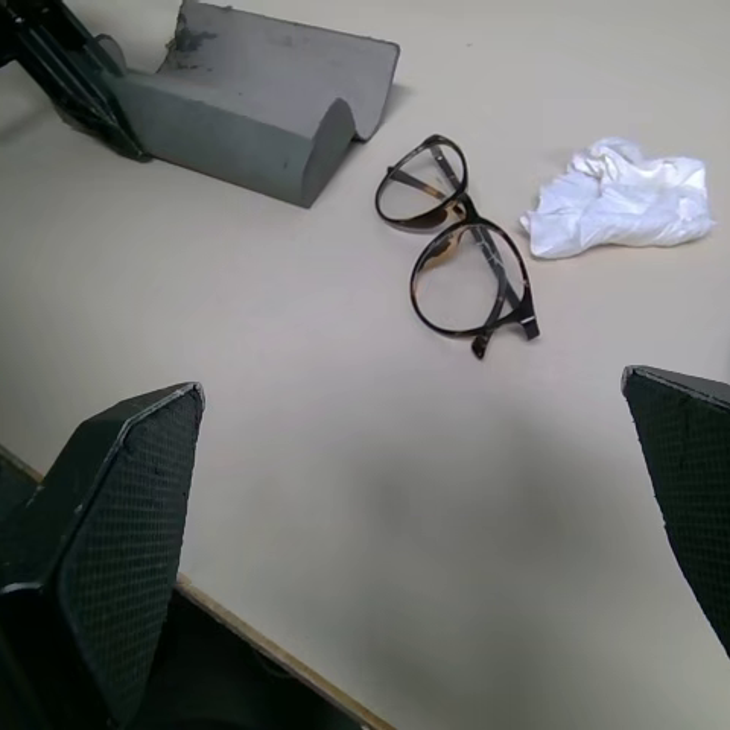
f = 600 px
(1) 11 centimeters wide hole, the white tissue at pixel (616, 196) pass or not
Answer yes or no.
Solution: yes
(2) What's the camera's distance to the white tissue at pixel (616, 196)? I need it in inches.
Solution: 10.8 inches
